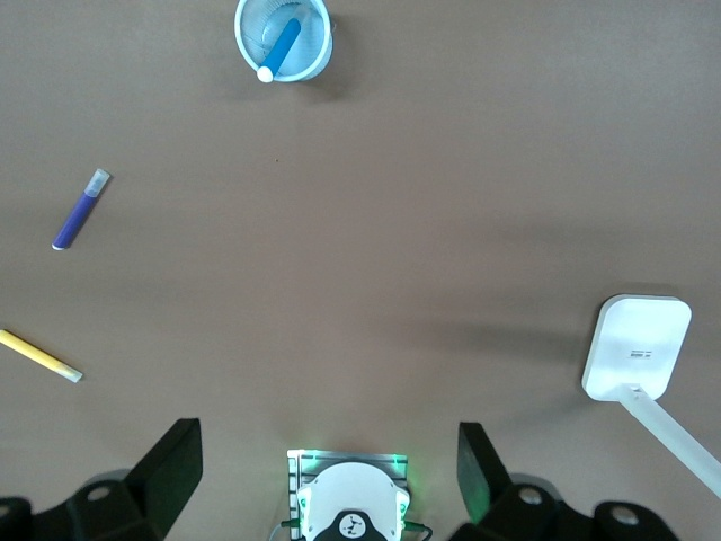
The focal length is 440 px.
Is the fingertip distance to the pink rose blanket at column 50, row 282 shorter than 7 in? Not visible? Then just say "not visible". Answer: not visible
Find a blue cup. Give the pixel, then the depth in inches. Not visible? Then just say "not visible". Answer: column 321, row 56, 16 in
